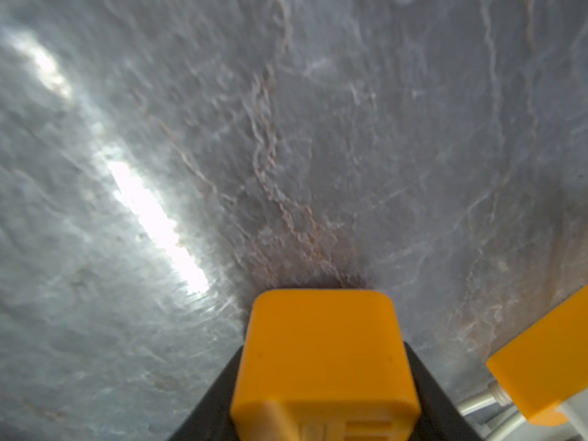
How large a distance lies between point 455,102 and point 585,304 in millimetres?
142

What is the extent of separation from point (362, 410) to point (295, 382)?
0.058ft

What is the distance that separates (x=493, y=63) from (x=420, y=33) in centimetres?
2.2

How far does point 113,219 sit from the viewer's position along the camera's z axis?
0.215ft

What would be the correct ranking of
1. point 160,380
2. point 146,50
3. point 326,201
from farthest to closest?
point 160,380 > point 326,201 > point 146,50

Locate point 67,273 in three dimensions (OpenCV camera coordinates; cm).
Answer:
(-6.0, 1.3, 7.2)

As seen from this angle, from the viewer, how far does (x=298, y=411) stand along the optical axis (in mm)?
61

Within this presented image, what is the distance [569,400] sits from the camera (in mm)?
110

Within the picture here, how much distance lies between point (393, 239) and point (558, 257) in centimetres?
8.8

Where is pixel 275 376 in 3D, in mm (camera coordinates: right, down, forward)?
(-4, 37, 64)

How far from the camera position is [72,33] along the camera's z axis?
0.047 meters

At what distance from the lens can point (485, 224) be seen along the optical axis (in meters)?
0.084

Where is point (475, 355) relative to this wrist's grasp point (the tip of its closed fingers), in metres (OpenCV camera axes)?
(0.101, 0.027, 0.045)

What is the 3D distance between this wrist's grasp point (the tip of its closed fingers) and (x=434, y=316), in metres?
0.059

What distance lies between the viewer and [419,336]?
117 mm

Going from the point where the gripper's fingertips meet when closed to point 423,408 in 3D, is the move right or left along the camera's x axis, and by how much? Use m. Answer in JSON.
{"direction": "right", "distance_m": 0.027}

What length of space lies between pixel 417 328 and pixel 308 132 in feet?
0.337

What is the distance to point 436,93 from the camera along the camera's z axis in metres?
0.058

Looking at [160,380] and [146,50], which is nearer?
[146,50]

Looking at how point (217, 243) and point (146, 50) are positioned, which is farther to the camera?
point (217, 243)

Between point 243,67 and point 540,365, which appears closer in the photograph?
point 243,67

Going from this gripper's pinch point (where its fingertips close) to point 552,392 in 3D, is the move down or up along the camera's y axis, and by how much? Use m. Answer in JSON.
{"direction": "down", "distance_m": 0.034}

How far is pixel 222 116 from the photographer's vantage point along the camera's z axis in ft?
0.184

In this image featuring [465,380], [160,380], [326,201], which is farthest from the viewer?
[465,380]

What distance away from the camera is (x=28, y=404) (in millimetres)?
100

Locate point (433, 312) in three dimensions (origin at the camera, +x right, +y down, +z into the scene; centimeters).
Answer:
(6.4, 3.9, 10.8)

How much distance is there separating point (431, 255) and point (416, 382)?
0.131 ft
